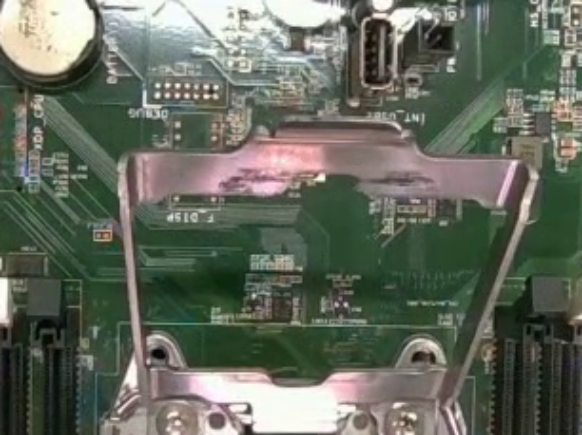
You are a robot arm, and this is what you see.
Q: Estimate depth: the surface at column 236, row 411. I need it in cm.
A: Approximately 15.1 cm.
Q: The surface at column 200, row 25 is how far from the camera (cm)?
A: Approximately 16.0 cm.
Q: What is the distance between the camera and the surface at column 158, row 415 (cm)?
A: Approximately 15.0 cm.
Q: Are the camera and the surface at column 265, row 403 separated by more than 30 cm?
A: No.
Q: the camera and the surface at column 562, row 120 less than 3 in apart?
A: No.
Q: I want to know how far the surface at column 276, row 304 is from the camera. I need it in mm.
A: Approximately 158 mm.
